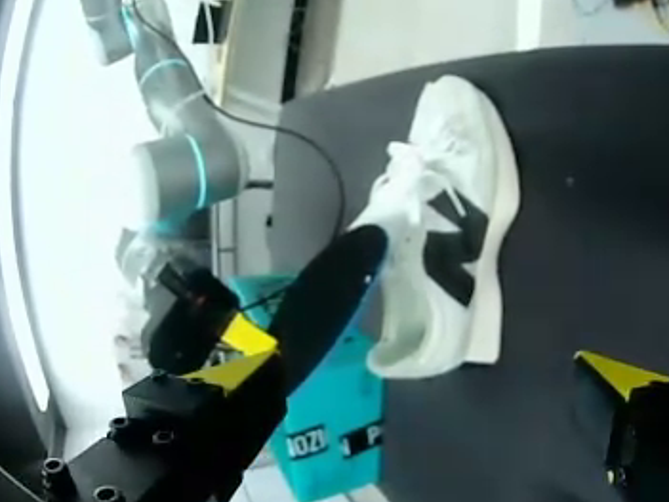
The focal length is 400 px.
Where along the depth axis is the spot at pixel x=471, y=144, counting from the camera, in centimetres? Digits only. 32.1
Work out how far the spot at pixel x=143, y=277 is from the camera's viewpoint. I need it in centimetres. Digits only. 41.8
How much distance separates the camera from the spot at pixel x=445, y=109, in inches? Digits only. 13.1
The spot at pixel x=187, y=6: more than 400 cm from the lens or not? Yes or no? no
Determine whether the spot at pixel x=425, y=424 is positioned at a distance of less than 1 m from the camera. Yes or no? yes
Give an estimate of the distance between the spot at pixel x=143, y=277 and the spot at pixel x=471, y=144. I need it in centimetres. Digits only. 36.9
